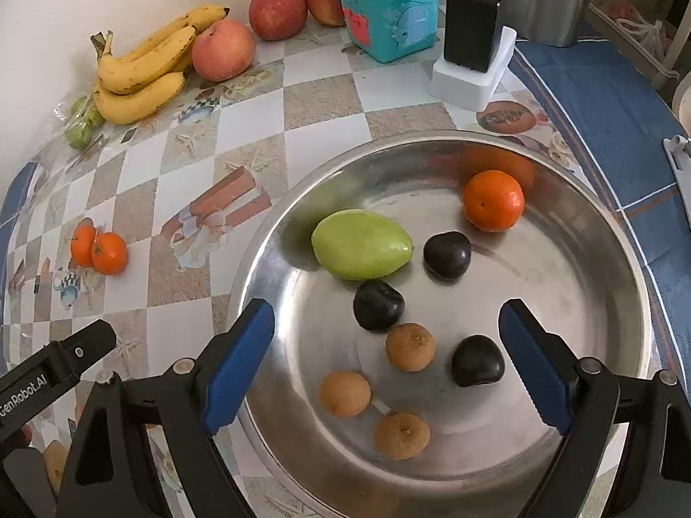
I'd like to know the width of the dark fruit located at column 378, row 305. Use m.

about 0.026 m

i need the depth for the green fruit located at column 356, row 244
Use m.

about 0.156 m

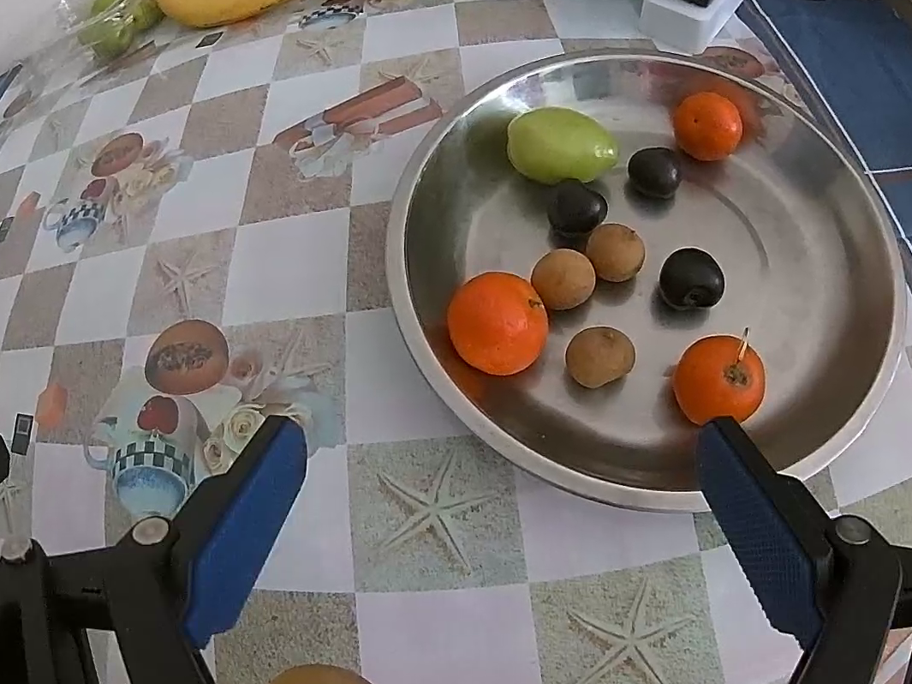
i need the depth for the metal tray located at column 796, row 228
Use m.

about 0.239 m

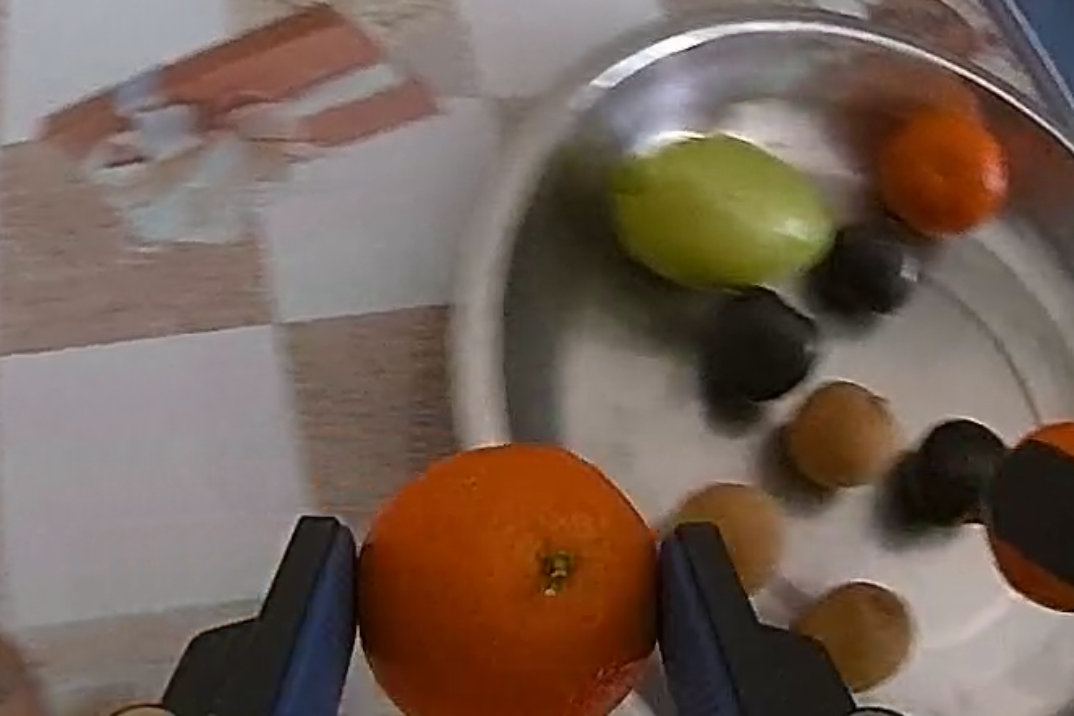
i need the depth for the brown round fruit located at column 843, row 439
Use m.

about 0.217 m

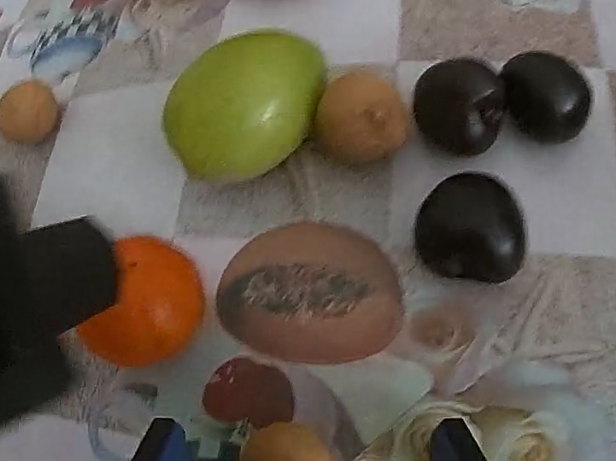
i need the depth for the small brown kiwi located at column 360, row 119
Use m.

about 0.128 m

